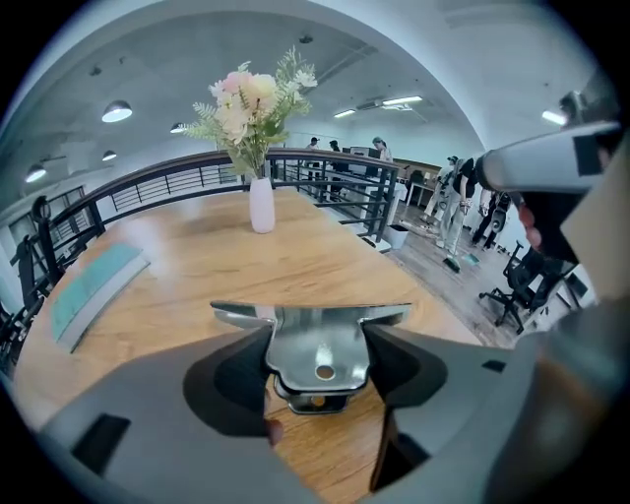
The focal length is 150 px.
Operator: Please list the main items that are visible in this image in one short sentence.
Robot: The image shows a wooden table, a vase of flowers, a teal and white object, a shiny metal piece, a black railing, an office chair and several people.
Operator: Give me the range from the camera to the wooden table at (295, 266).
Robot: 25.3 cm
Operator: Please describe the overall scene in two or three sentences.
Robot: A gripper is positioned over a wooden table, with a shiny metal piece between its jaws. A pink vase of pale flowers stands towards the far side of the table, and a teal and white object lies to the left. Beyond a black railing, several people can be seen in a bright, open indoor workspace.
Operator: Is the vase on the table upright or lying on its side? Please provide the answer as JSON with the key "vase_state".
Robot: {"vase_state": "upright"}
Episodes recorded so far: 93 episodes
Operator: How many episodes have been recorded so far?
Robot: 93 episodes
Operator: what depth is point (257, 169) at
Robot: 26.3 cm
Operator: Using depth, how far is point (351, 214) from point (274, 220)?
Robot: 190.8 cm
